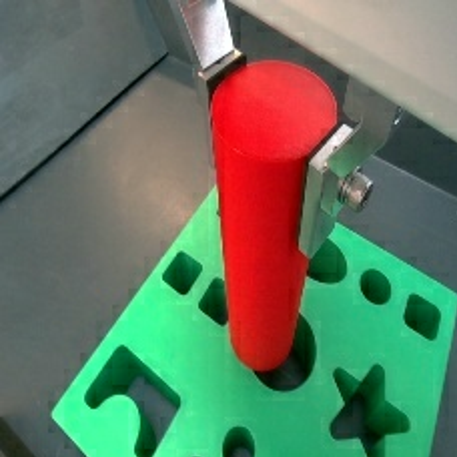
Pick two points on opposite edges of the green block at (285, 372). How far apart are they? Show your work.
Actual size ≈ 24.6 cm
Edge pixels: (106, 338), (436, 402)
Size in pixels = √((436 - 106)² + (402 - 338)²) = 336 px
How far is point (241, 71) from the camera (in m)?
0.134
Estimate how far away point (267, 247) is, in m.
0.137
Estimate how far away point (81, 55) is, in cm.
43.1
